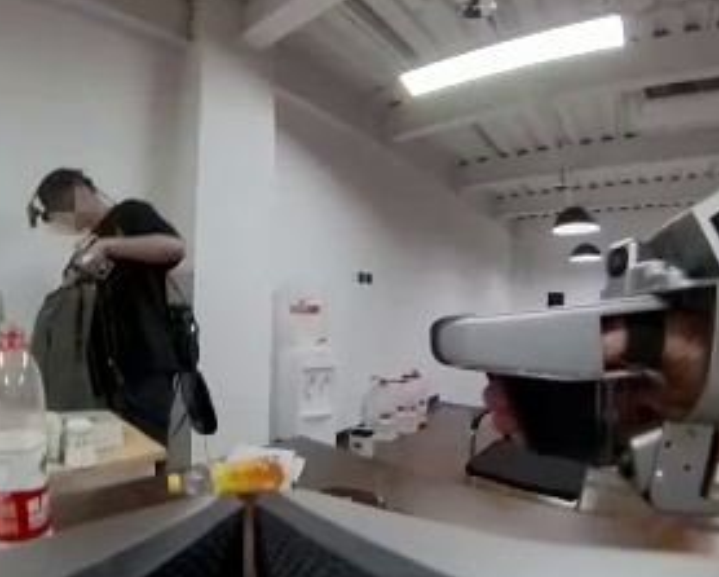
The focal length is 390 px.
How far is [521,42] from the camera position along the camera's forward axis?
167.3 cm

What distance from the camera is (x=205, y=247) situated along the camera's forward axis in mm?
1646

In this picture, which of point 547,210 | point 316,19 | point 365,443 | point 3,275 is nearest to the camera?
point 3,275

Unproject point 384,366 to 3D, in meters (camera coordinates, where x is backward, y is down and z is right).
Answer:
(-3.378, 0.652, 0.221)

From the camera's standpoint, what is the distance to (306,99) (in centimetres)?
246.5

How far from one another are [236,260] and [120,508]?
1.431 meters

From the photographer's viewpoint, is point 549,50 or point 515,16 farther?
point 515,16

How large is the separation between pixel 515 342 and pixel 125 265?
1.098 metres

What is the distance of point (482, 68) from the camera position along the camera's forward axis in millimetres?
1885

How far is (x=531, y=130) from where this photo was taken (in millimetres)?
3790

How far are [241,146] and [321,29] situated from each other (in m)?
1.067

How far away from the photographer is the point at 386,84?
296.9 cm

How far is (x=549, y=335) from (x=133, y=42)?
6.930 feet

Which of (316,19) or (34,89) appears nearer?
(34,89)

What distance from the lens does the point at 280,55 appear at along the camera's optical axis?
7.433 ft

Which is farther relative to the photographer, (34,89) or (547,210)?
(547,210)

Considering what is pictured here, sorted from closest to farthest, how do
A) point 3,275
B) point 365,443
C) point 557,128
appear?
point 3,275 < point 365,443 < point 557,128

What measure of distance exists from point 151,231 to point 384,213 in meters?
2.435

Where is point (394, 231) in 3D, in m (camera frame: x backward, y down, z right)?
(-3.490, -0.489, 0.308)

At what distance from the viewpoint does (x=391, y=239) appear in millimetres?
3452

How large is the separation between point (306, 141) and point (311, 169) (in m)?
0.197

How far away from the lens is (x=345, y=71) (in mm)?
2731

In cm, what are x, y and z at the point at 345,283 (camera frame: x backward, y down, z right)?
(-290.4, -3.8, -9.9)
